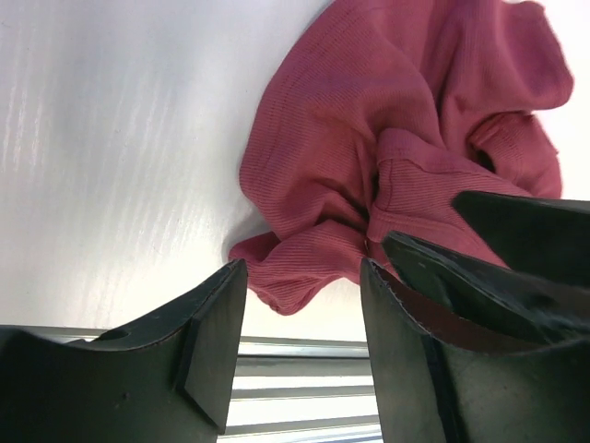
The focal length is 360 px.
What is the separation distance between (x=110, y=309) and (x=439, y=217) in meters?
0.192

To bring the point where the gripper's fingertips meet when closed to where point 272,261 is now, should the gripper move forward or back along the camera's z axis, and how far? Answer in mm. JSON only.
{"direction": "forward", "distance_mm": 45}

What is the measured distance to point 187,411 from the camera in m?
0.077

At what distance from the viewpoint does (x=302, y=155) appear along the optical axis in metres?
0.190

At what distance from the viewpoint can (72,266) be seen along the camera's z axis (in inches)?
7.05

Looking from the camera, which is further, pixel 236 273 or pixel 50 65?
pixel 50 65

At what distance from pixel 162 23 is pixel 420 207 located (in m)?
0.161

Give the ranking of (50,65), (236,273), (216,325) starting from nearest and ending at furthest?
(216,325) < (236,273) < (50,65)

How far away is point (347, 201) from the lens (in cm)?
21.7

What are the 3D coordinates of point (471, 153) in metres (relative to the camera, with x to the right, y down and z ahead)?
(0.125, -0.050, 0.261)

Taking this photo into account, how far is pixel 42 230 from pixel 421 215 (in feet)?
0.639

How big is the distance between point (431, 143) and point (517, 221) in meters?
0.069

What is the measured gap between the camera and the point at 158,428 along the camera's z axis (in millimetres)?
68

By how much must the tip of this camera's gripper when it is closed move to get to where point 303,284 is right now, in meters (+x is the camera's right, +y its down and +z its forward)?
(0.001, 0.016, 0.054)

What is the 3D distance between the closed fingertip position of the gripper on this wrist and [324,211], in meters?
0.069

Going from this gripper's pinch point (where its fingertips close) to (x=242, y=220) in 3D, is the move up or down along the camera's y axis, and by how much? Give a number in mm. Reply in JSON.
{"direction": "up", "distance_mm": 20}

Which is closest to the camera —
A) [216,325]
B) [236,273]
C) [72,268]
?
[216,325]

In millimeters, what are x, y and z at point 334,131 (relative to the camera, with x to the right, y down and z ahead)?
(19, -49, 194)

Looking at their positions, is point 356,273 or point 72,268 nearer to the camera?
point 72,268

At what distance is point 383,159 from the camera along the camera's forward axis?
0.638 ft

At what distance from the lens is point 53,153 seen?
0.163 m

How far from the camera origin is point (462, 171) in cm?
21.6

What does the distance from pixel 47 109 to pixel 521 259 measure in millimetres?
236

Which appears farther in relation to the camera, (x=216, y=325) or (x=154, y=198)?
(x=154, y=198)

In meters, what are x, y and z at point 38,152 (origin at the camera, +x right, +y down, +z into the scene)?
(-0.118, -0.031, 0.160)

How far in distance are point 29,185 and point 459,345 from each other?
185 mm

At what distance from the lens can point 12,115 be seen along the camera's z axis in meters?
0.153
